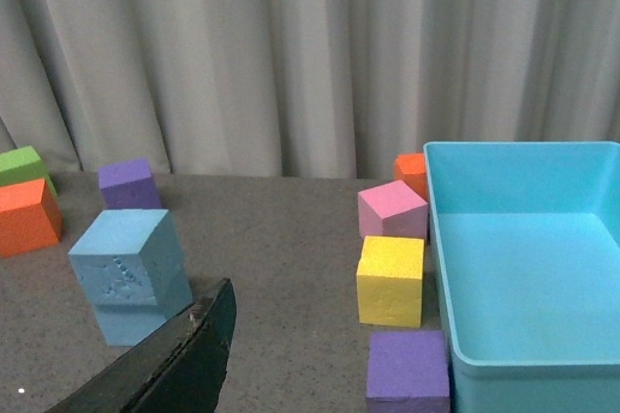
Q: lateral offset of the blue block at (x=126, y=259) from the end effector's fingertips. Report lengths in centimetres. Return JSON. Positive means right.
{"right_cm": -21.7}

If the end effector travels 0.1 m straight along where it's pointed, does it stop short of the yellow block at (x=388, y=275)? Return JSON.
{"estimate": true}

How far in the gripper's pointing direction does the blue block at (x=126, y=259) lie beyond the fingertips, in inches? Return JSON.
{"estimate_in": 8.9}

